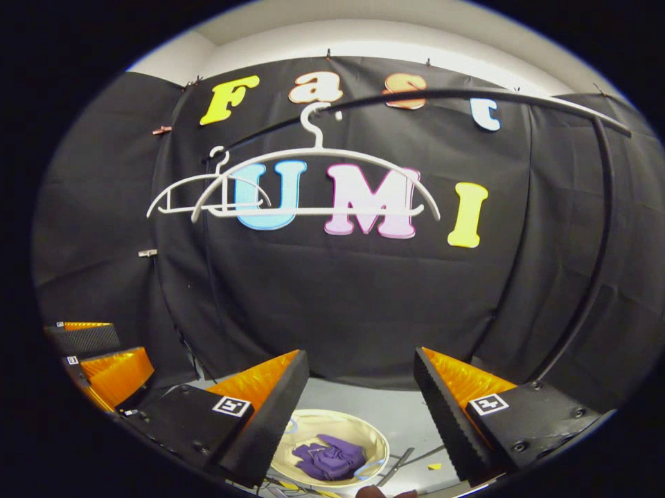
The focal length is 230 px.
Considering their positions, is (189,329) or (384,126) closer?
(384,126)

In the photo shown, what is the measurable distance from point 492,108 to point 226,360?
2135mm

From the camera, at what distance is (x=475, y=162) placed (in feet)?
2.303

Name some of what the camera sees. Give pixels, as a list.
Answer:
- hamper (358, 422)
- purple clothes (329, 458)

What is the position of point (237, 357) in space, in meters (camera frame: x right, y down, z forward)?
(-0.589, 0.725, 1.096)

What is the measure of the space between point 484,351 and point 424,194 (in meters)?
1.106

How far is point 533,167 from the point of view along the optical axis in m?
0.662

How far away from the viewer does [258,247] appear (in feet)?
2.816

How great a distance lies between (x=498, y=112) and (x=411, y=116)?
1.561 feet

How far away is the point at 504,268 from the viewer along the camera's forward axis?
81.3cm

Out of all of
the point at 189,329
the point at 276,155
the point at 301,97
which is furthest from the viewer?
the point at 189,329

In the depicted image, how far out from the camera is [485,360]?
2.695 feet

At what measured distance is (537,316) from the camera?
2.090 feet

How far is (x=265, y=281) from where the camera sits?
0.898 m

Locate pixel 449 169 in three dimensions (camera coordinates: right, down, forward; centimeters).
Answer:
(44.0, -35.8, 72.1)

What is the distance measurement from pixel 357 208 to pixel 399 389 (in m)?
1.119

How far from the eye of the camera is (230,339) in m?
1.050

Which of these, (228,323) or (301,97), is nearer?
(301,97)
